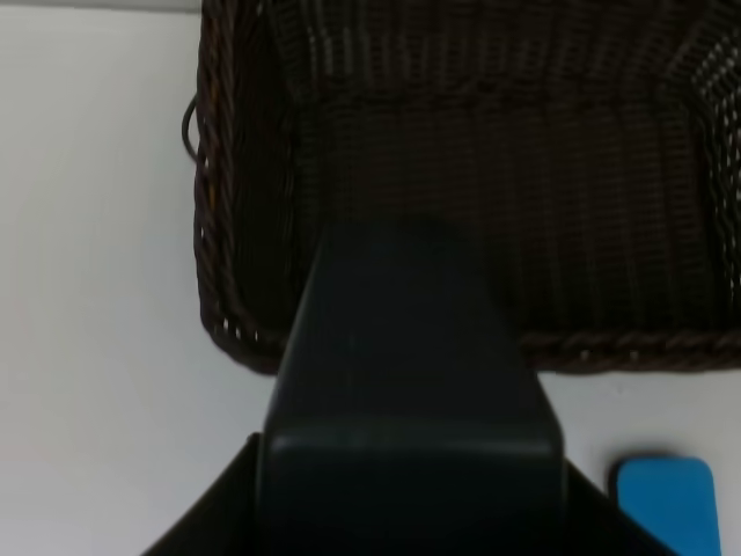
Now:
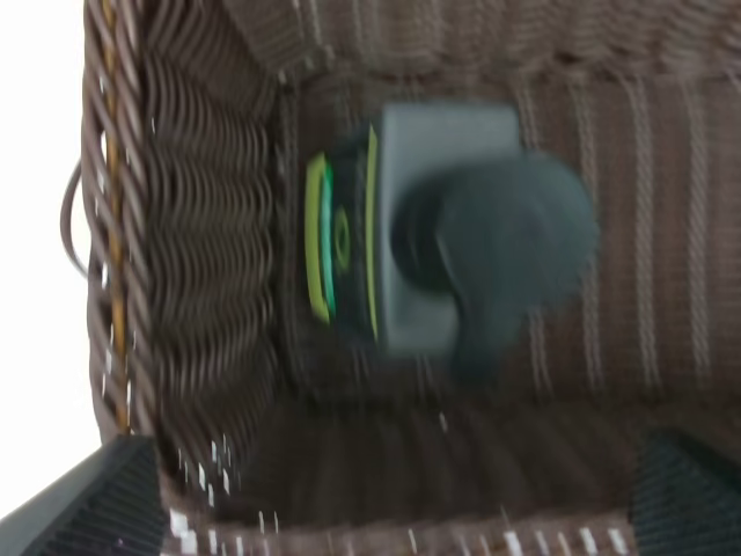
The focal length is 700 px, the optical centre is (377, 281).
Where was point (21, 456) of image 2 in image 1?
[101, 360]
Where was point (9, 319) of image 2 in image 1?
[102, 258]
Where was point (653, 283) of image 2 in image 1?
[556, 234]
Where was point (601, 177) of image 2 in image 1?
[515, 165]
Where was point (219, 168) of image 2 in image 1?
[263, 137]
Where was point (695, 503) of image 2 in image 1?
on the gripper
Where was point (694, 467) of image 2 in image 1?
on the gripper
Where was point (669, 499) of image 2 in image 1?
on the gripper
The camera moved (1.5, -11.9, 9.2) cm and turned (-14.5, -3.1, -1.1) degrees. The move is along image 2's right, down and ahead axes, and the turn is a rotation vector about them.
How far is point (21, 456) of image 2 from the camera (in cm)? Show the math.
Same point in image 1: (101, 360)
Lens distortion: small
With the camera's turn undone = (101, 360) rotated by (14.5, 3.1, 1.1) degrees = (143, 177)
Shift in y = 177 - 456 = -279 px
Pixels from centre = 177 - 281 = -104 px
Depth = (focal length * move down - pixels from centre * move ahead) / shift = (700 * (-11.9) - (-104) * 9.2) / (-279) = (-8330 - (-956.8)) / (-279) = -7373.2 / (-279) = 26.4 cm
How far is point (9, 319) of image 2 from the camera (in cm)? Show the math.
Same point in image 1: (102, 258)
Lens distortion: small
With the camera's turn undone = (102, 258) rotated by (14.5, 3.1, 1.1) degrees = (137, 72)
Shift in y = 72 - 319 = -247 px
Pixels from centre = 72 - 281 = -209 px
Depth = (focal length * move down - pixels from centre * move ahead) / shift = (700 * (-11.9) - (-209) * 9.2) / (-247) = (-8330 - (-1922.8)) / (-247) = -6407.2 / (-247) = 25.9 cm
